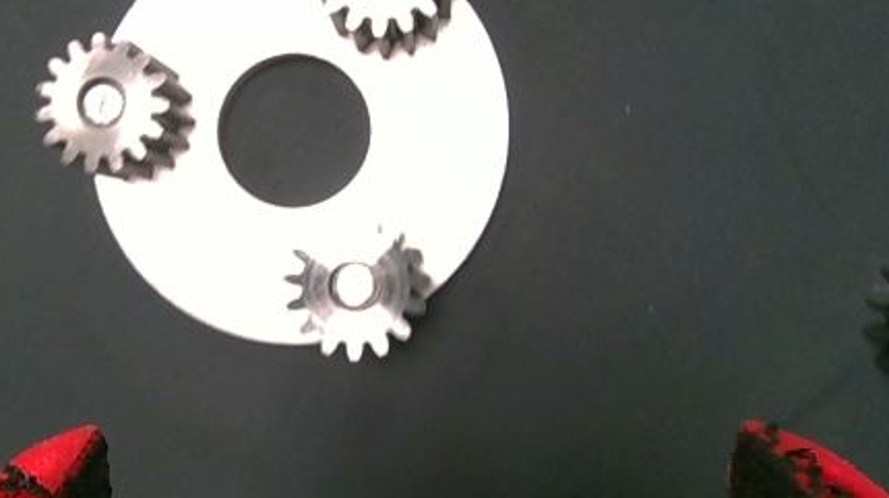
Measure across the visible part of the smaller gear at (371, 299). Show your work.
Real size ≈ 4.0 cm
Edge pixels: (297, 309), (426, 293)
Size in pixels = √((426 − 297)² + (309 − 293)²) = 130 px
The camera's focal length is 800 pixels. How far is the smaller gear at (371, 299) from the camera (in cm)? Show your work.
Distance from the camera = focal length × real size / size in pixels = 800 × 4.0 / 130 = 24.6 cm
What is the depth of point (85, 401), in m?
0.26
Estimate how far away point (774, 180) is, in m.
0.24
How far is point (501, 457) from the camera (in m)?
0.25
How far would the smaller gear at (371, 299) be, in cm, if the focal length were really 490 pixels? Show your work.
Distance from the camera = focal length × real size / size in pixels = 490 × 4.0 / 130 = 15.1 cm
